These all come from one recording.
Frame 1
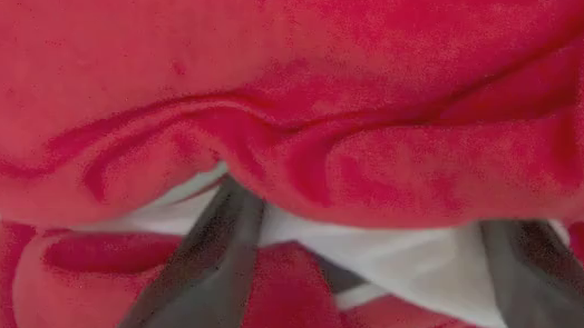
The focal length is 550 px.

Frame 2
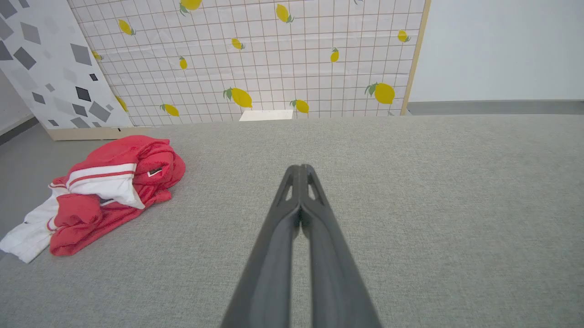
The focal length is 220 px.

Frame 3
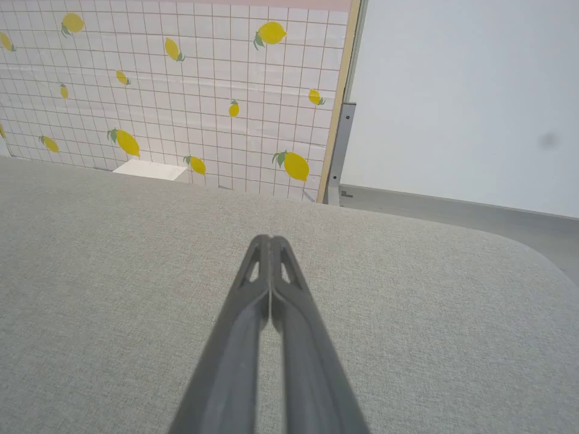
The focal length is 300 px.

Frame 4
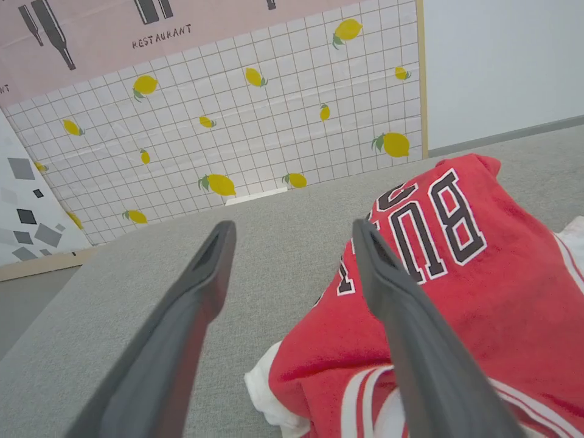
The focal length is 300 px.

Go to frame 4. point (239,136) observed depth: 910 millimetres
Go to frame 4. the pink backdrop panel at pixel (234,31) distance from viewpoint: 760 millimetres
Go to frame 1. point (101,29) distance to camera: 92 millimetres
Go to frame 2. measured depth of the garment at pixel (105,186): 242 millimetres
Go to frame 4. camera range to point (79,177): 959 millimetres
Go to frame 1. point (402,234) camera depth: 92 millimetres
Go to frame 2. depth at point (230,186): 291 millimetres
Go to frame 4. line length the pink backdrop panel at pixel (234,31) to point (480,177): 769 millimetres
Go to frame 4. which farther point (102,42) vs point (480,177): point (102,42)
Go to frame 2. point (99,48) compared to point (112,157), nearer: point (112,157)
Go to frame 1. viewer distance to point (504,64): 79 millimetres
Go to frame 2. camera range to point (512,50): 913 millimetres
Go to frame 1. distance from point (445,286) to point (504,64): 38 millimetres
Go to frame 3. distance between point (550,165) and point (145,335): 1278 millimetres
